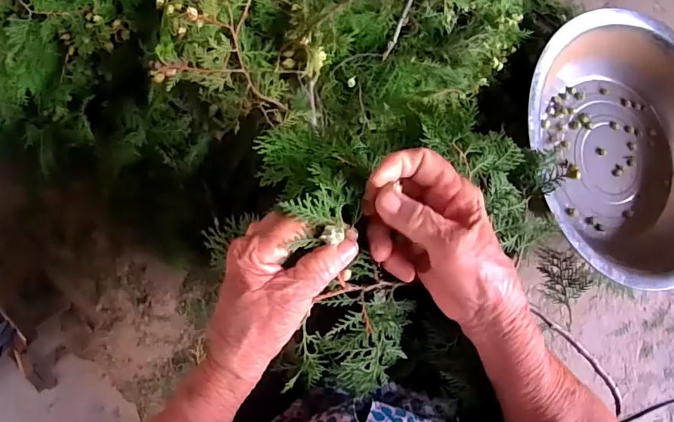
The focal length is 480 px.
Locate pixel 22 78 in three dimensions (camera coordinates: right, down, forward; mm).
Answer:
(-502, -216, 620)

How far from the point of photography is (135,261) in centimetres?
81.8

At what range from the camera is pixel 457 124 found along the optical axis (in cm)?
39.6

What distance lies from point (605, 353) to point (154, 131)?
0.884 meters

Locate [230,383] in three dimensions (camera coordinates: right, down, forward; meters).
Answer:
(-0.068, 0.114, 0.293)

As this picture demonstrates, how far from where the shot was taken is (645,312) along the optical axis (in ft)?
2.497

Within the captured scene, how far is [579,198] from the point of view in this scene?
780mm

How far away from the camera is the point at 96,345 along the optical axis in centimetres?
80.4

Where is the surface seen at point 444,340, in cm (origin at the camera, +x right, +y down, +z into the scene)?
(8.4, 9.8, 34.7)

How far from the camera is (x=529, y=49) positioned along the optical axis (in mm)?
709

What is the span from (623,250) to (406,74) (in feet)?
1.629

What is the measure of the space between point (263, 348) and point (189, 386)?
0.063 meters

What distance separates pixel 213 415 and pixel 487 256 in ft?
0.681

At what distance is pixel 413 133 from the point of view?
0.405m

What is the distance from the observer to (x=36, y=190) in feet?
2.669

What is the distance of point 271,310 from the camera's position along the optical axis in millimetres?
289

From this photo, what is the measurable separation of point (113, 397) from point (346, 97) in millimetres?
704
